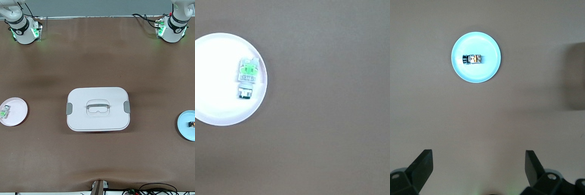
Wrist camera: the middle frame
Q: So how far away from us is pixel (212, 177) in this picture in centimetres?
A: 60.5 cm
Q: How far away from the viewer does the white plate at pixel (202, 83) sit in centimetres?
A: 58.2 cm
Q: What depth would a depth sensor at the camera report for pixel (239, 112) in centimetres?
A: 59.5 cm
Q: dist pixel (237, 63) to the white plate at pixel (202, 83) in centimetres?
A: 8.1 cm
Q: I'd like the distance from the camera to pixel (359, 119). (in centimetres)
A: 63.9 cm
